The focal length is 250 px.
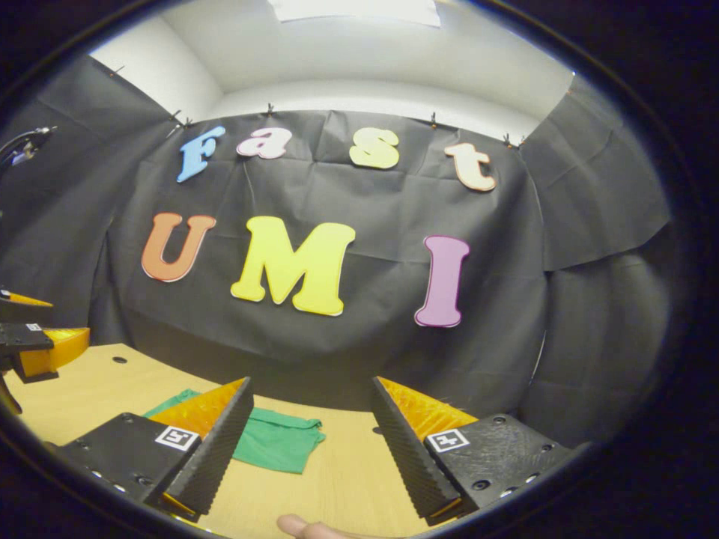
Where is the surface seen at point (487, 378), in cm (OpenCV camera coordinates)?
(43.7, 38.7, 62.4)

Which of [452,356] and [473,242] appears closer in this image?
[452,356]

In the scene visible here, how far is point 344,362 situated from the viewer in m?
0.636

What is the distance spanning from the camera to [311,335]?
0.634m

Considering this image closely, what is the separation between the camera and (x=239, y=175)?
0.782 m

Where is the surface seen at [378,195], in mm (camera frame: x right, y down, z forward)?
(73, -286, 790)

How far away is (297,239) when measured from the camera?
714 millimetres

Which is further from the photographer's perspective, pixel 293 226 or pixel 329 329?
pixel 293 226

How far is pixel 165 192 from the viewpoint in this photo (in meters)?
0.720

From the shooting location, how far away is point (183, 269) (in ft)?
2.106

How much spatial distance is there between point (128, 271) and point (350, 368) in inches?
36.00

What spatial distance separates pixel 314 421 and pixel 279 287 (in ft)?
1.494

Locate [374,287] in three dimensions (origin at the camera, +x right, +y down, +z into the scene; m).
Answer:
(0.045, 0.056, 0.681)

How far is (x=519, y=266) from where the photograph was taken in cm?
70.9

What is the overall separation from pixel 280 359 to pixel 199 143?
45.34 inches

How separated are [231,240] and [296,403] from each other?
25.34 inches

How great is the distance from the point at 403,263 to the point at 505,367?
1.756ft

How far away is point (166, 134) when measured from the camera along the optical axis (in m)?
0.751

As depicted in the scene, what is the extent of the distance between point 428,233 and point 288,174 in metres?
0.547

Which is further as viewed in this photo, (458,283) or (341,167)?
(341,167)

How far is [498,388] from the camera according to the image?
1.979ft
